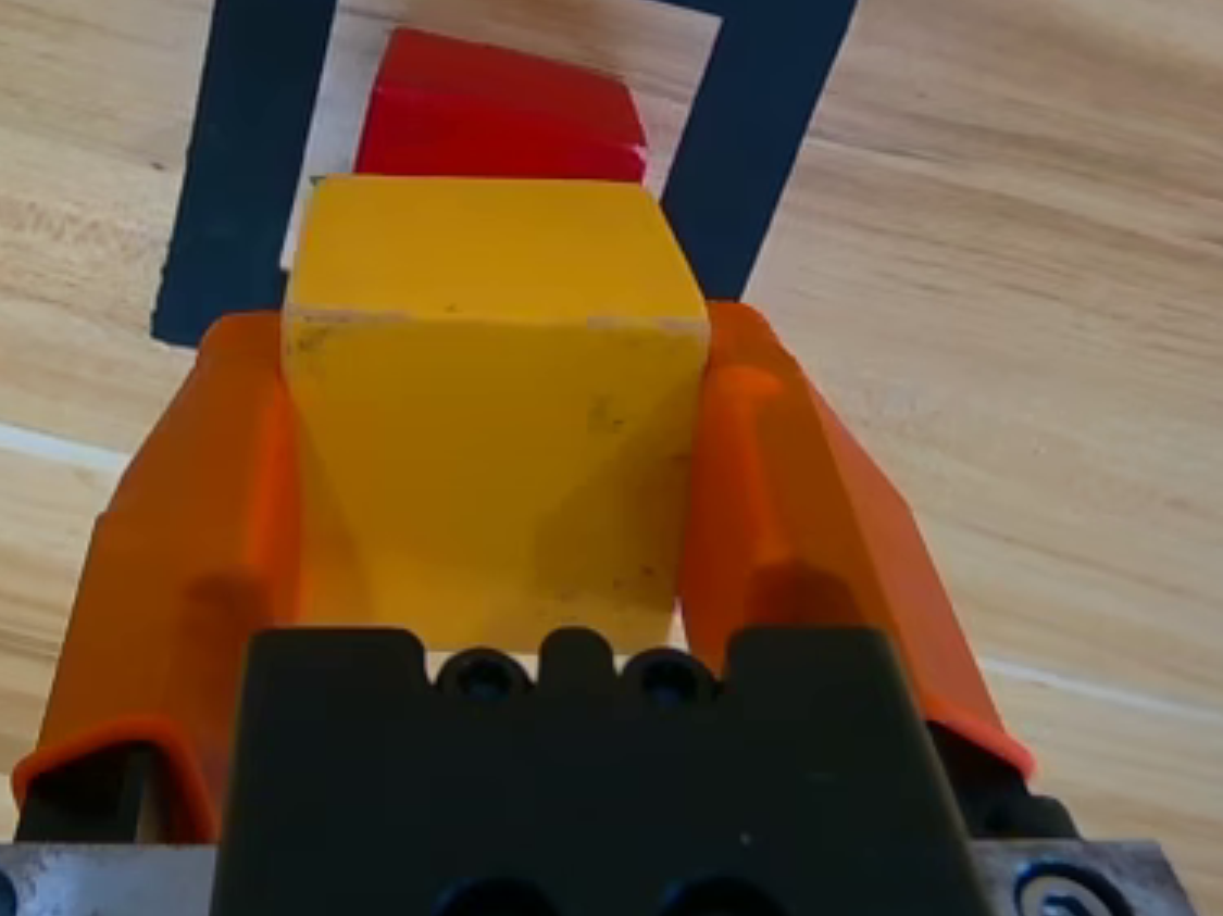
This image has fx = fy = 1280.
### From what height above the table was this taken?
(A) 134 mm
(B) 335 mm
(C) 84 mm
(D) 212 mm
D

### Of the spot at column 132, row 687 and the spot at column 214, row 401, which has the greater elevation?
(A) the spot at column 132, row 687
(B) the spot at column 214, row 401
A

